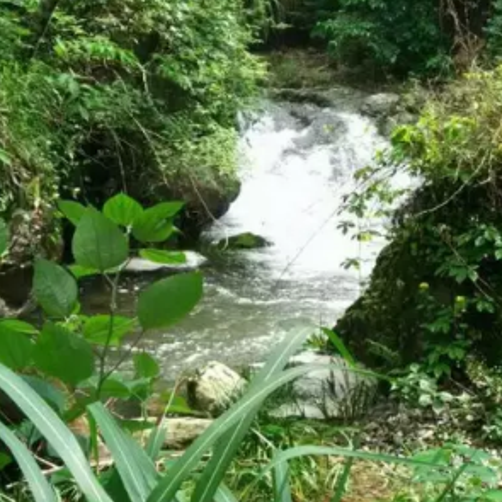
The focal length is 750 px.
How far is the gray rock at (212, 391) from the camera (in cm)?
386.5
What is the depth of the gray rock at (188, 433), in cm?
346.9
